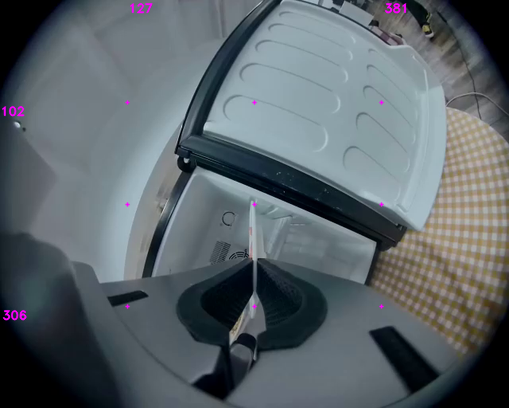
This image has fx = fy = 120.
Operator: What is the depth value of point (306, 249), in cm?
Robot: 38.6 centimetres
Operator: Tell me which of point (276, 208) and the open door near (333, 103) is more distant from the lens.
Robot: point (276, 208)
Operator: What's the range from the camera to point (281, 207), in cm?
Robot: 20.6 centimetres
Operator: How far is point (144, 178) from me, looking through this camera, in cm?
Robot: 96.8 centimetres
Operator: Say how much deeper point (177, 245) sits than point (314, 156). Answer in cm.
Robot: 7.3 centimetres
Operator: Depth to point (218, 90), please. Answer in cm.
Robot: 13.0 centimetres
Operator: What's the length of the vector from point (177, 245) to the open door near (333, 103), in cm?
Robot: 35.8 centimetres
